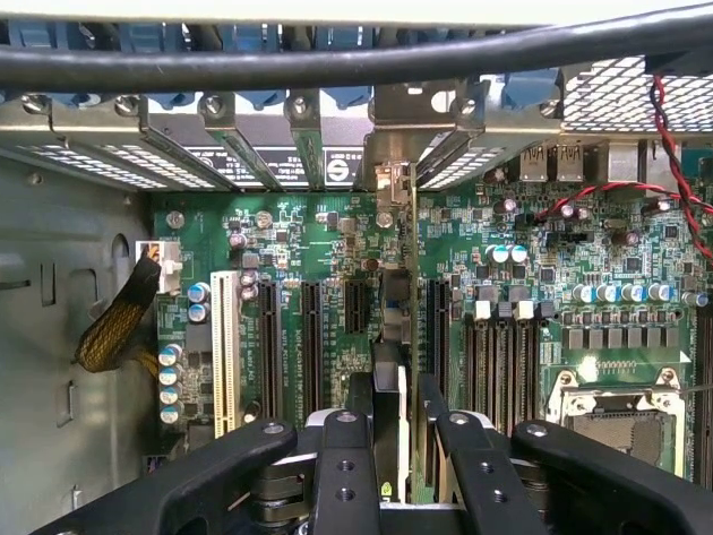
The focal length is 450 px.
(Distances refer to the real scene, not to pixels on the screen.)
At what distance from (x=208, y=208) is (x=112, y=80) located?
5.59 inches

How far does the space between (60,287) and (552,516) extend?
0.537ft

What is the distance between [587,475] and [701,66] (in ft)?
0.28

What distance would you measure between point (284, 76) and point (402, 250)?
0.493 ft

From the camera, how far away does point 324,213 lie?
217 millimetres

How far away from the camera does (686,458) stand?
0.763 ft

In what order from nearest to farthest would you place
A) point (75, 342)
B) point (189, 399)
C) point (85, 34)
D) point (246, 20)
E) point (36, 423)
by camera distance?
1. point (246, 20)
2. point (85, 34)
3. point (36, 423)
4. point (75, 342)
5. point (189, 399)

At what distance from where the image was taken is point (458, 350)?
222mm

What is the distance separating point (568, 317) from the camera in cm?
22.4

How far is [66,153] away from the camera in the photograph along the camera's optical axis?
0.394 feet

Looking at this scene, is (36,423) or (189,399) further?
(189,399)

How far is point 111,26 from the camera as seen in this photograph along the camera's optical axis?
8.7 centimetres

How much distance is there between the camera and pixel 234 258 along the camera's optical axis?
21.6 centimetres

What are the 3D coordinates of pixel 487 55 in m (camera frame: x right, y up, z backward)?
(0.022, 0.035, -0.073)

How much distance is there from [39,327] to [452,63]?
0.477ft

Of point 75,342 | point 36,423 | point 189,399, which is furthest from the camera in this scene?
point 189,399

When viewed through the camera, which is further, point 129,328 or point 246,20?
point 129,328

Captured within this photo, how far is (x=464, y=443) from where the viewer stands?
0.10 metres

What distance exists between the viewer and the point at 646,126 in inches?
7.06

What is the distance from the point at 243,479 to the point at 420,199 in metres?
0.16

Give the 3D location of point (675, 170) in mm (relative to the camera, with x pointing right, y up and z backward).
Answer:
(82, 25, -114)

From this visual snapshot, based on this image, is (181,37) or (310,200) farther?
(310,200)

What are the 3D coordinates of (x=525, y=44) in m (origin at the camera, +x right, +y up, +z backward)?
(0.027, 0.036, -0.071)
